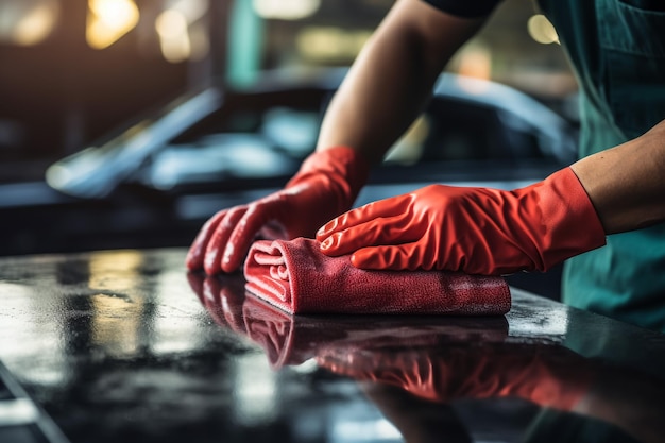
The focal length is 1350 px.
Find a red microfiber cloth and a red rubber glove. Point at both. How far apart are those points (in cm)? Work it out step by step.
Red microfiber cloth: at (363, 289), depth ≈ 105.5 cm
Red rubber glove: at (470, 227), depth ≈ 108.4 cm
Offset across the image ≈ 9.9 cm
Depth offset = 108.4 − 105.5 = 2.9 cm
Straight-line distance = √(offset across the image² + depth offset²) = √(9.9² + 2.9²) = 10.3 cm
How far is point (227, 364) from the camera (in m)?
0.911
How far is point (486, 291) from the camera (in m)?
1.074
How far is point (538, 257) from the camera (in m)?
1.107
